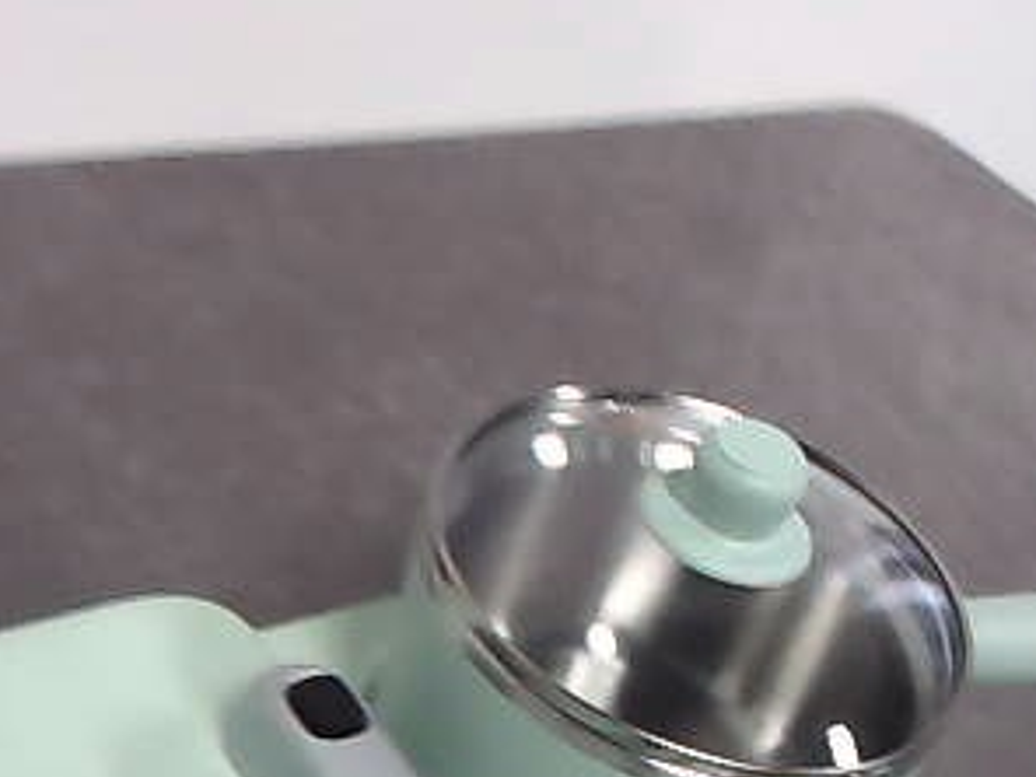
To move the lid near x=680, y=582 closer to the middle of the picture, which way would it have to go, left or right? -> left
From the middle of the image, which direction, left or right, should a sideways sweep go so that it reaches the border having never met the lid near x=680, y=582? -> left
